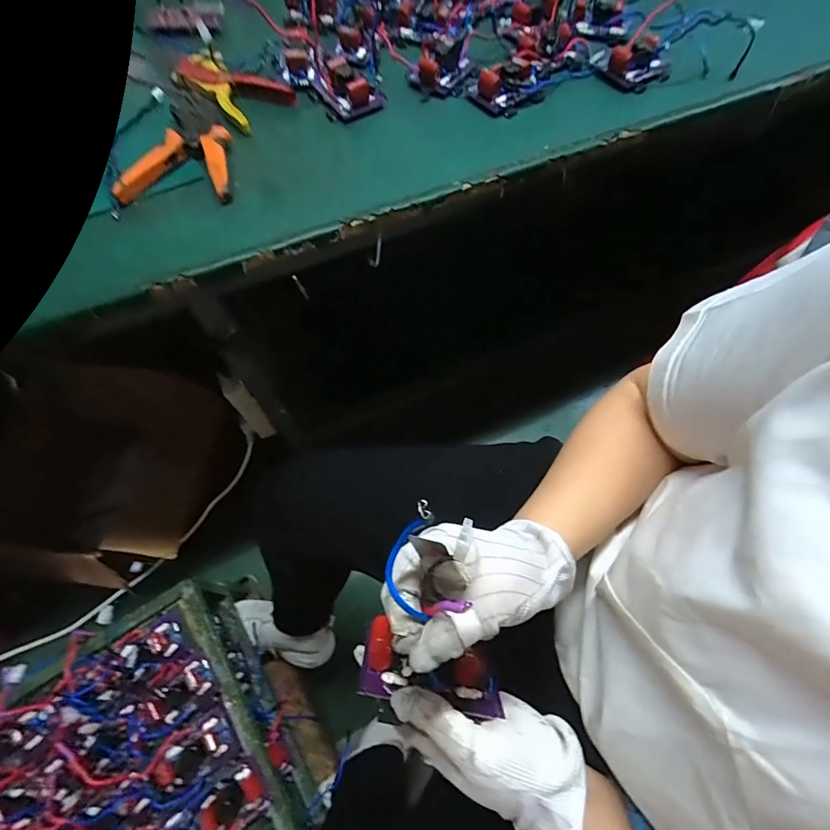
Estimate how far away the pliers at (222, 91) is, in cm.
56.5
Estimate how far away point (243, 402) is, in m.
0.700
